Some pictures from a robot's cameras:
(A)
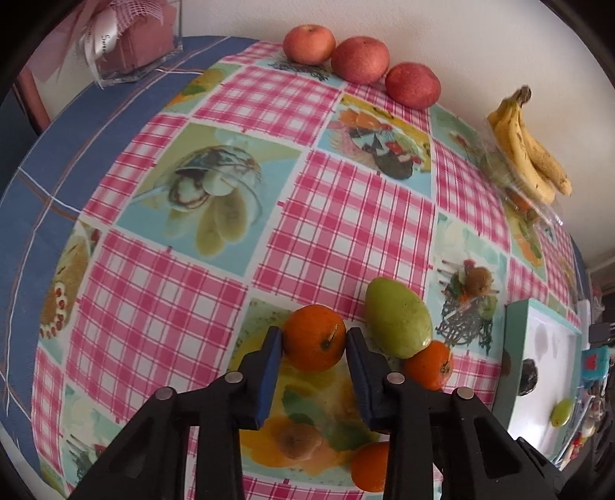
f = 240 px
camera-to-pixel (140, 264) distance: 127 mm
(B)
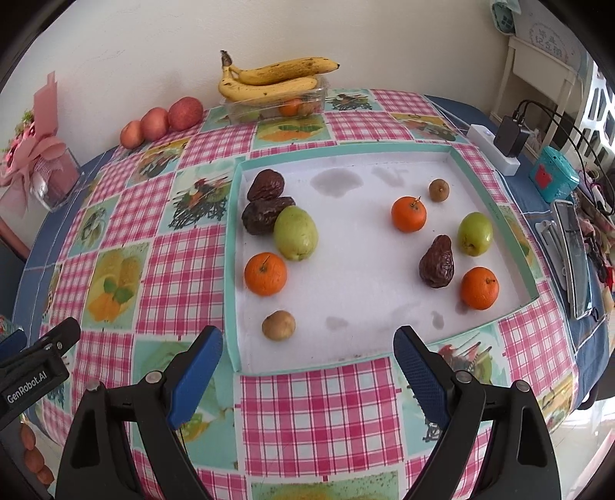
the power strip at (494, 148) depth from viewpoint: 263 mm
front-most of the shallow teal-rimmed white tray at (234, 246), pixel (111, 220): the shallow teal-rimmed white tray at (234, 246)
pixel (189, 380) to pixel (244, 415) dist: 110 mm
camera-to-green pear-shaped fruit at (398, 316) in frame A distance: 121 mm
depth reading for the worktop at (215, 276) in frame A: 137 mm
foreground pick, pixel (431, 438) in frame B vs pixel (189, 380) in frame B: pixel (189, 380) in frame B
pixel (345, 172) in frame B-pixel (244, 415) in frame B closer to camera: pixel (244, 415) in frame B
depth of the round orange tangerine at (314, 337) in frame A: 109 mm
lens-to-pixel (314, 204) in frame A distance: 164 mm
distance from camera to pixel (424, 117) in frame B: 347 mm
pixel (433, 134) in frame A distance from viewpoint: 236 mm
